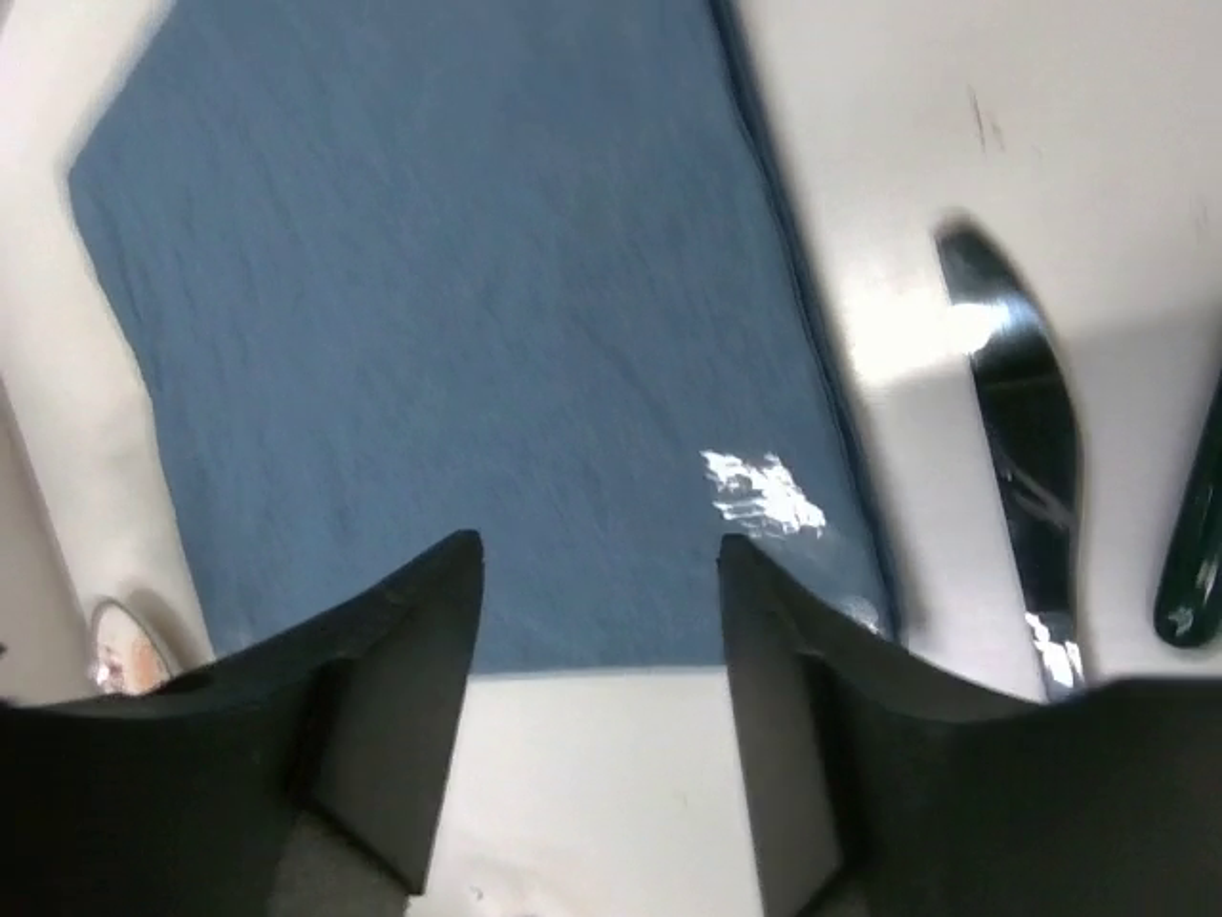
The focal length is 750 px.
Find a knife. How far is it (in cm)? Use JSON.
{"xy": [999, 323], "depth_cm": 19.1}
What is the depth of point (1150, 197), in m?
0.167
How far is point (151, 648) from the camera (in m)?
0.600
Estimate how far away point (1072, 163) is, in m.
0.174
